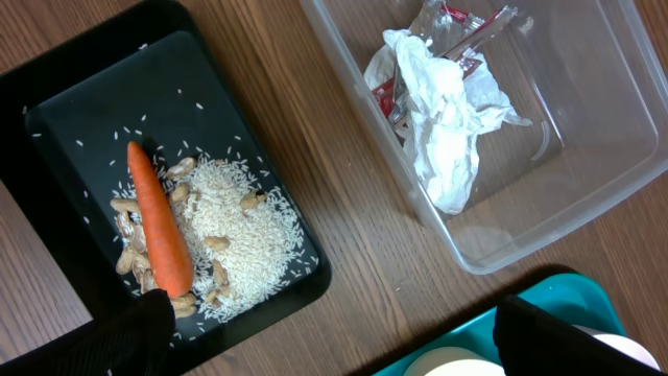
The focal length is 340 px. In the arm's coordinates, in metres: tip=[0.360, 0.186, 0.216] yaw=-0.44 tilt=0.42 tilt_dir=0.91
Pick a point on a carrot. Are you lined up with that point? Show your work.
Carrot: pixel (170, 259)
Where the gripper would land: (310, 214)
Offset right in the image ≈ -0.117 m
Offset up in the image ≈ -0.034 m
Image right, in the arm's axes = (cos(yaw), sin(yaw)) = (cos(-0.44), sin(-0.44)) = (0.905, -0.426)
Image up, in the arm's axes = (-sin(yaw), cos(yaw)) = (0.426, 0.905)
Move = offset right × image right + offset up × image up = -0.117 × (0.905, -0.426) + (-0.034) × (0.426, 0.905) = (-0.120, 0.019) m
New position = tip + move = (0.360, 0.186) + (-0.120, 0.019) = (0.240, 0.205) m
Length of the move = √((-0.120)² + 0.019²) = 0.121 m
Lined up (within 0.02 m)? 0.121 ≥ 0.02, so no
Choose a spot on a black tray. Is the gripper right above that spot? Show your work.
Black tray: pixel (81, 93)
Where the gripper would land: (310, 214)
Offset right in the image ≈ -0.199 m
Offset up in the image ≈ 0.105 m
Image right, in the arm's axes = (cos(yaw), sin(yaw)) = (cos(-0.44), sin(-0.44)) = (0.905, -0.426)
Image up, in the arm's axes = (-sin(yaw), cos(yaw)) = (0.426, 0.905)
Move = offset right × image right + offset up × image up = -0.199 × (0.905, -0.426) + 0.105 × (0.426, 0.905) = (-0.135, 0.180) m
New position = tip + move = (0.360, 0.186) + (-0.135, 0.180) = (0.225, 0.366) m
Length of the move = √((-0.135)² + 0.180²) = 0.225 m
Lined up (within 0.02 m)? 0.225 ≥ 0.02, so no
